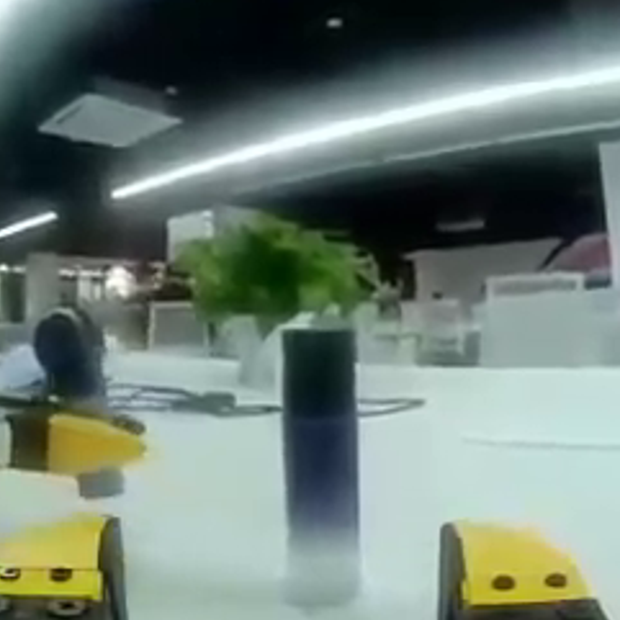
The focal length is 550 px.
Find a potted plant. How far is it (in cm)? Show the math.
Position in the image: (263, 273)
Endpoints: (210, 325), (324, 237)
Apparent size = √((324 − 210)² + (325 − 237)²) = 144 px
Actual size ≈ 25.6 cm
Distance = focal length × actual size ÷ apparent size = 550 × 25.6 ÷ 144 = 97.8 cm
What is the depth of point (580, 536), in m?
0.24
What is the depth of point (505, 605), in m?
0.07
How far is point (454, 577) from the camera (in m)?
0.09
